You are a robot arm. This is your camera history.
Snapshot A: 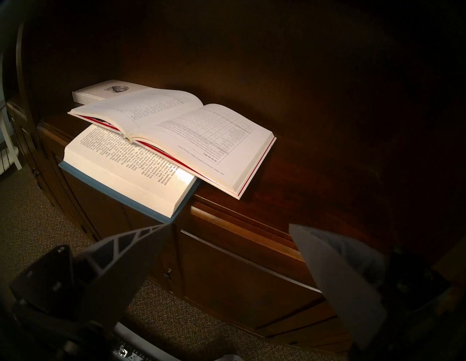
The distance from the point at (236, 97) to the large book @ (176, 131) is 220 mm.
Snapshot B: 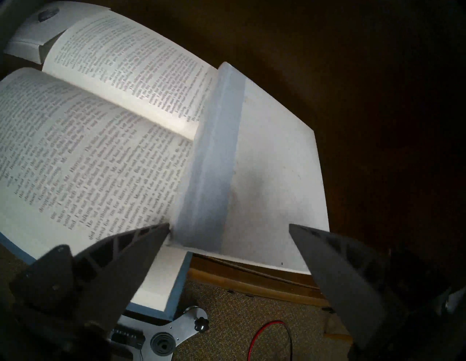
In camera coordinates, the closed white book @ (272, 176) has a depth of 170 mm.
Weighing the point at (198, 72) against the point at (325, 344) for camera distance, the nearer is the point at (198, 72).
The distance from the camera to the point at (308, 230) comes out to 93 mm.
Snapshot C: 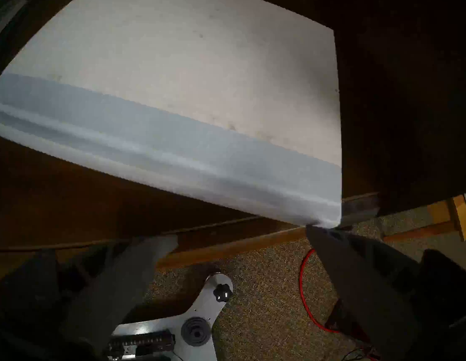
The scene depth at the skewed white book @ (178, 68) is 116 mm.
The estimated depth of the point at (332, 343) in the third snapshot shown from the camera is 803 mm.
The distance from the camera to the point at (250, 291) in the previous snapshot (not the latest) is 180 mm.
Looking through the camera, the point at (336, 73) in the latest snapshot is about 145 mm away.
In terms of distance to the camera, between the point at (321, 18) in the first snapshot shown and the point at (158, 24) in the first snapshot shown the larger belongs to the point at (158, 24) in the first snapshot shown.
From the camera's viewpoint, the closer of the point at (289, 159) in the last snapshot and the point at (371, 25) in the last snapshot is the point at (289, 159) in the last snapshot.
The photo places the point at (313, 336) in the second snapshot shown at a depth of 916 mm.
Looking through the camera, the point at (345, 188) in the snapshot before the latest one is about 315 mm away.
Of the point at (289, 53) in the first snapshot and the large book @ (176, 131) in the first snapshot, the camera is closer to the large book @ (176, 131) in the first snapshot.
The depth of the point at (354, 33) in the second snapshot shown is 189 mm.
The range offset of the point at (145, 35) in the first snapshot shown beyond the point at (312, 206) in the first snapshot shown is 142 mm.
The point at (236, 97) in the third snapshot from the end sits 434 mm from the camera.
